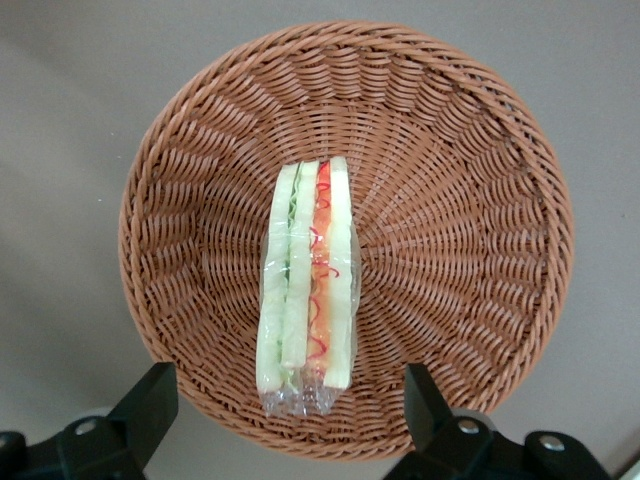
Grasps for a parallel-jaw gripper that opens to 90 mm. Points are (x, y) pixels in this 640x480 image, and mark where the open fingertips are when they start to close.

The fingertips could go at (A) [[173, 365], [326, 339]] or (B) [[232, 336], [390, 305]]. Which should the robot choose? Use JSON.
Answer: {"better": "B", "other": "finger_hits_object"}

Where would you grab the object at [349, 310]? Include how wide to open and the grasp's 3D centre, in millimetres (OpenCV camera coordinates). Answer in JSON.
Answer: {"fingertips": [[243, 299], [371, 339]], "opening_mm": 73, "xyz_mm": [-8, 40, 212]}

